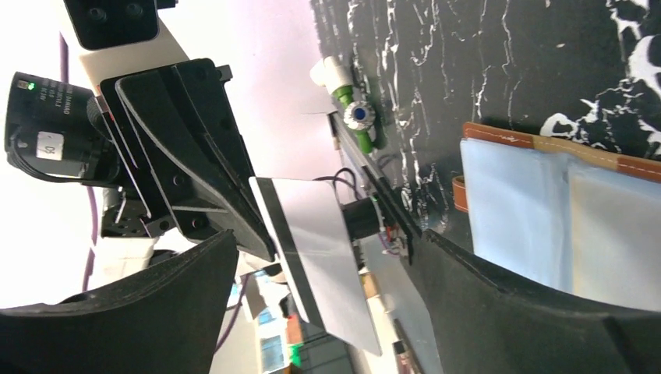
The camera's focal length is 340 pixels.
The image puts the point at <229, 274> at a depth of 135 millimetres.
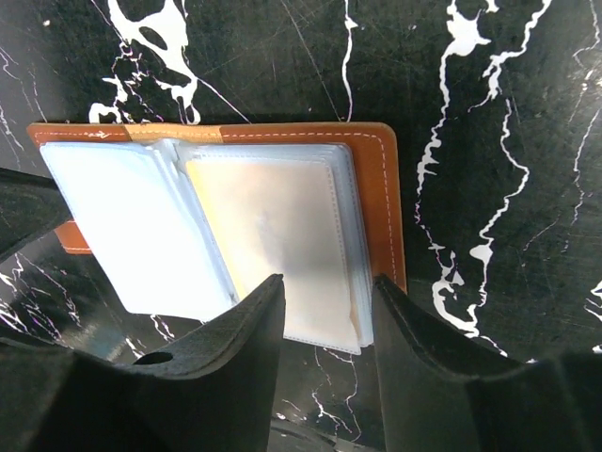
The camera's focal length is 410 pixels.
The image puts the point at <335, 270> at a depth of 151 millimetres.
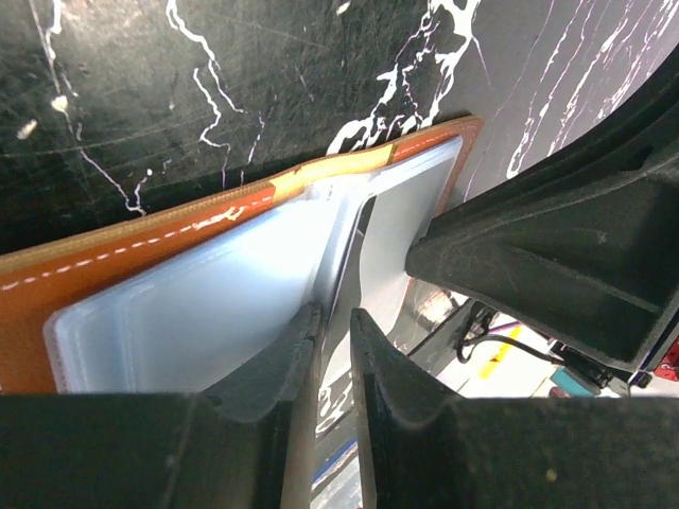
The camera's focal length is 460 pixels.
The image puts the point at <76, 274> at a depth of 74 millimetres.
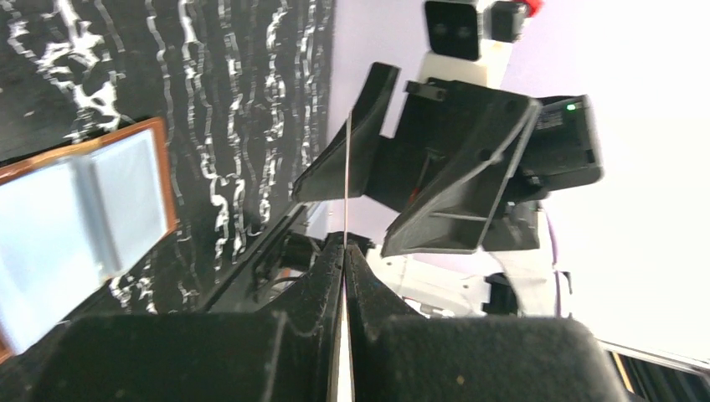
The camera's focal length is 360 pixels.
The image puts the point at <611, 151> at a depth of 647 millimetres.
